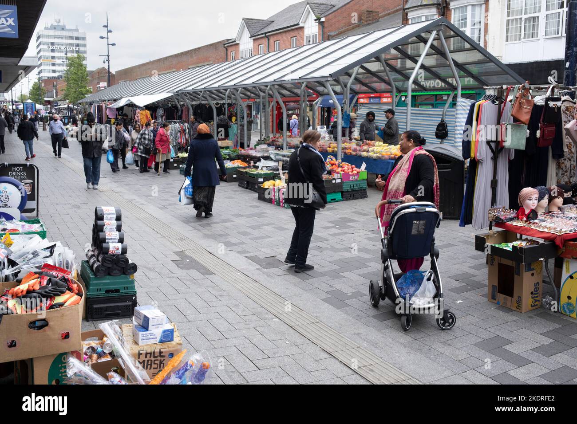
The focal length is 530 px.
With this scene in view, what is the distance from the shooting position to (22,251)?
4.76 m

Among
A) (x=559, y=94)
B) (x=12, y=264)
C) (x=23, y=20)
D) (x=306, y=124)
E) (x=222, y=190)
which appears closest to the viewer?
(x=12, y=264)

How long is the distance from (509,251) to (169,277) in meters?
4.19

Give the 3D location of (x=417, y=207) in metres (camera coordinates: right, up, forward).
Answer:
(1.30, 0.04, 5.38)

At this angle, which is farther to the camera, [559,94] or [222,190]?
[222,190]

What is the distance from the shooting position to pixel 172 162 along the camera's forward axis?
19844mm

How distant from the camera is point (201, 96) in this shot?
968 inches

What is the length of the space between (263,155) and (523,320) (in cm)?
1222

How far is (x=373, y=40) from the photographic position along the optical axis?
15.1 m

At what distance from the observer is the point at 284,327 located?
5.50m

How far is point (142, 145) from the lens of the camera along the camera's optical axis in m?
18.3

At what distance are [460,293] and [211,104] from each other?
18600 mm

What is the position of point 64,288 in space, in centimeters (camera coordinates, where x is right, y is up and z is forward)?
(-166, -57, 396)

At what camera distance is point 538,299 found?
5.99 meters

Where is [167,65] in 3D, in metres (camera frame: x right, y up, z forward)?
(-14.07, 17.08, 62.38)

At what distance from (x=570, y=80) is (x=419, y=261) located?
4.78m

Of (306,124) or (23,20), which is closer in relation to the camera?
(23,20)

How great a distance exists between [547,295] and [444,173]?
14.2 ft

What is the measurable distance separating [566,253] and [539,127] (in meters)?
2.00

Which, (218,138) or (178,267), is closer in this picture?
(178,267)

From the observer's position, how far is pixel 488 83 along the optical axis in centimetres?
1645

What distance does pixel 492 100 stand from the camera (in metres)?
7.23

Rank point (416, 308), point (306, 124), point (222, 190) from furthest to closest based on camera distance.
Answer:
point (306, 124) → point (222, 190) → point (416, 308)
